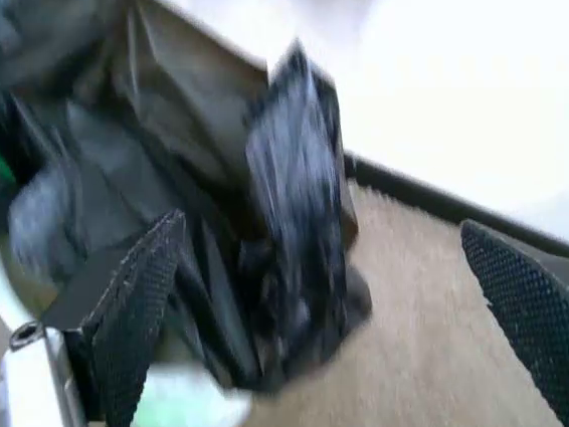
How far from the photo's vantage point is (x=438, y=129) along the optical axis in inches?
23.40

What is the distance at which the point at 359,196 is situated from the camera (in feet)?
2.226

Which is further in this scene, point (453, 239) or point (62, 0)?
point (453, 239)

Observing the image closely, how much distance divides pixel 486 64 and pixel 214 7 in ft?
1.492

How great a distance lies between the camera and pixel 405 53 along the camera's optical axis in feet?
1.771

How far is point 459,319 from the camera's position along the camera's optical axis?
0.576 metres

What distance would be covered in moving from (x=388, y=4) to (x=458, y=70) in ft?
0.468

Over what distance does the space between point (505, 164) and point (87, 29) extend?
65.9 cm

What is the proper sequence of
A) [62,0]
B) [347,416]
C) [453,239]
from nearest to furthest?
[62,0]
[347,416]
[453,239]

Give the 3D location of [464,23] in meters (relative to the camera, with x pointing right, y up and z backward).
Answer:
(0.272, 0.215, -0.496)

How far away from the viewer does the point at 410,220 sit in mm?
670

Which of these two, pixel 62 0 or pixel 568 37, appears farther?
pixel 568 37

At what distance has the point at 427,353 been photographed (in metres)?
0.533

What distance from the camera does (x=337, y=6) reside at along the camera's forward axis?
0.524 metres

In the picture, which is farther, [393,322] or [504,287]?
[393,322]

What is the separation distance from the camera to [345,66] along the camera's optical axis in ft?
1.882

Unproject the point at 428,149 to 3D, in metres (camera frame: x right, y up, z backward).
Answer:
(0.271, 0.091, -0.619)

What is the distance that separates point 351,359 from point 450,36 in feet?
1.332

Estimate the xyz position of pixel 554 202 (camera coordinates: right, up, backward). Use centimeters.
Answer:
(50.7, 1.6, -61.7)

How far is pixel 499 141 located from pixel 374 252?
262mm

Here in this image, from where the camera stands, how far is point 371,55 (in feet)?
1.817

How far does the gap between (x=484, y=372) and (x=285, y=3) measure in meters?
0.562

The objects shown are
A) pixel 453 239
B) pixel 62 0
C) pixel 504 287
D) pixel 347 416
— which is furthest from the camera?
pixel 453 239
